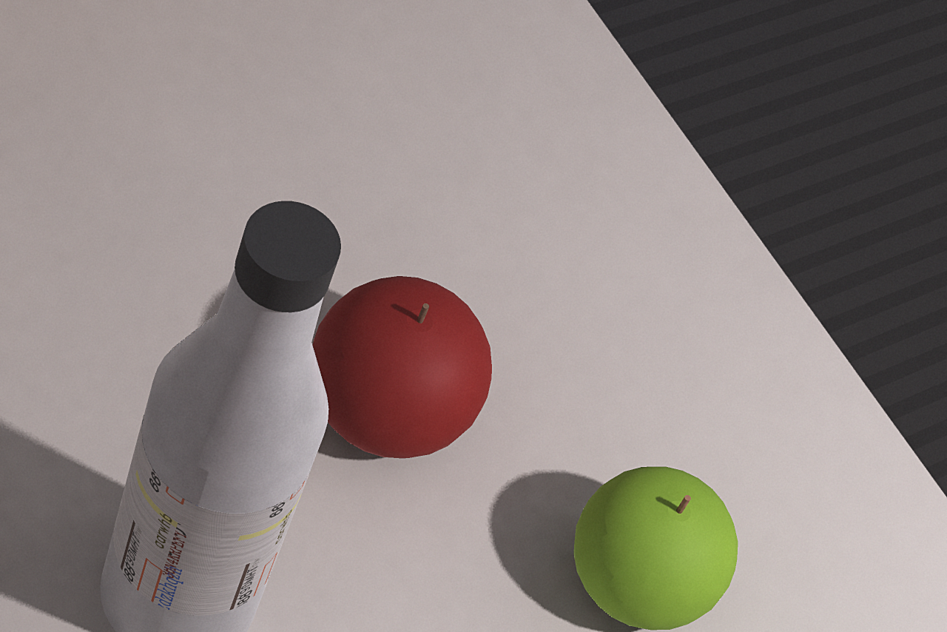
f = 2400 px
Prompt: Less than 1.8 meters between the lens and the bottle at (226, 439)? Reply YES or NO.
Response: YES

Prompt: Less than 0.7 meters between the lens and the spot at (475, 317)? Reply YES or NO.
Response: NO

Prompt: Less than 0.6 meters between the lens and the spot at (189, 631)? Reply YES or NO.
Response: NO

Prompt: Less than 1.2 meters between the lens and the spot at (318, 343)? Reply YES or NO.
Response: YES

